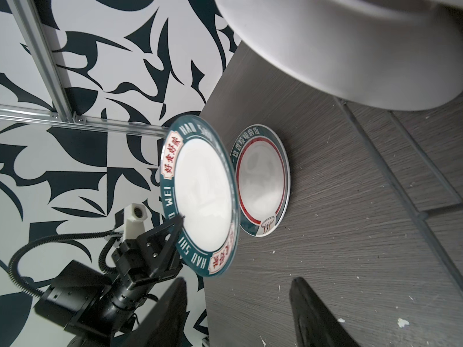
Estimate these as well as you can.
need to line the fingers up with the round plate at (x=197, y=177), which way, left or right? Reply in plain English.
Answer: Horizontally, the round plate at (x=197, y=177) is offset from the gripper to the left.
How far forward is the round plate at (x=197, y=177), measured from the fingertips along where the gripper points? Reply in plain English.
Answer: The fingertips would draw level with the round plate at (x=197, y=177) after a forward move of 195 mm.
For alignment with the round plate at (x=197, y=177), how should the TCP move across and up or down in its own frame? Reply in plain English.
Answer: To center the round plate at (x=197, y=177) on the tool axis, the gripper moves 60 mm left and 44 mm down.
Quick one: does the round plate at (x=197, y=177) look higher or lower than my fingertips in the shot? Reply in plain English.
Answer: The round plate at (x=197, y=177) is higher in the shot.
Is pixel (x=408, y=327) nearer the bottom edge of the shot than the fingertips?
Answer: Yes.
